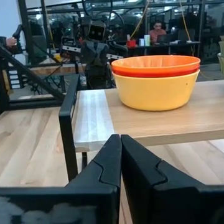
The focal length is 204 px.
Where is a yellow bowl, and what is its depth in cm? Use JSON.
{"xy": [156, 84], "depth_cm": 24.1}
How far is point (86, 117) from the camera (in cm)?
25.8
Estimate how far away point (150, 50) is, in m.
3.760
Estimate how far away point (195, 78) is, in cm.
25.9
